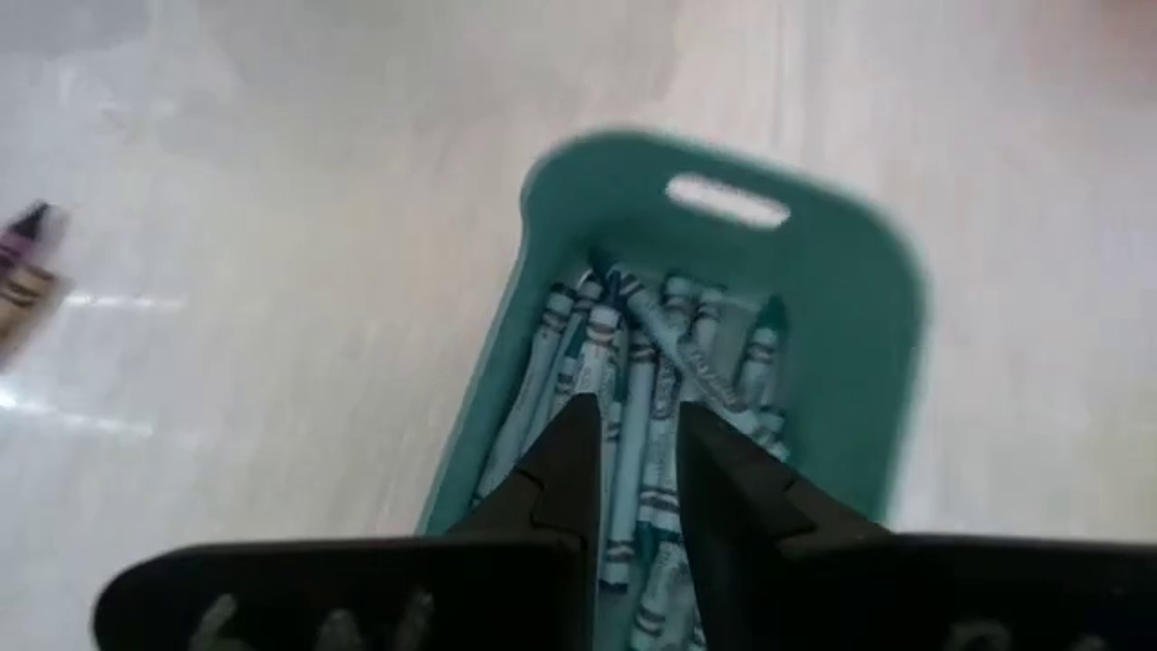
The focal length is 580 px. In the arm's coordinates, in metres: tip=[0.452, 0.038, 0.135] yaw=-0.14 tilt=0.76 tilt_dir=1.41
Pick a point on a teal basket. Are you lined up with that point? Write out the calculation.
Teal basket: at (828, 259)
Going straight down, the gripper lands at: (615, 481)
Error right in the picture ≈ 0.060 m
Error up in the picture ≈ 0.058 m
Picture right, in the arm's axes = (cos(yaw), sin(yaw)) = (cos(-0.14), sin(-0.14)) = (0.990, -0.140)
Picture up, in the arm's axes = (-sin(yaw), cos(yaw)) = (0.140, 0.990)
Move = error right × picture right + error up × picture up = 0.060 × (0.990, -0.140) + 0.058 × (0.140, 0.990) = (0.068, 0.049) m
Goal = tip + move = (0.452, 0.038) + (0.068, 0.049) = (0.520, 0.087) m
Distance to move = √(0.068² + 0.049²) = 0.084 m
Lined up (within 0.02 m)? 0.084 ≥ 0.02, so no
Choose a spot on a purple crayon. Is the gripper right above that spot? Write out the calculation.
Purple crayon: at (22, 234)
Going straight down, the gripper lands at: (615, 481)
Error right in the picture ≈ -0.206 m
Error up in the picture ≈ 0.081 m
Picture right, in the arm's axes = (cos(yaw), sin(yaw)) = (cos(-0.14), sin(-0.14)) = (0.990, -0.140)
Picture up, in the arm's axes = (-sin(yaw), cos(yaw)) = (0.140, 0.990)
Move = error right × picture right + error up × picture up = -0.206 × (0.990, -0.140) + 0.081 × (0.140, 0.990) = (-0.193, 0.109) m
Goal = tip + move = (0.452, 0.038) + (-0.193, 0.109) = (0.259, 0.147) m
Distance to move = √((-0.193)² + 0.109²) = 0.222 m
Lined up (within 0.02 m)? 0.222 ≥ 0.02, so no
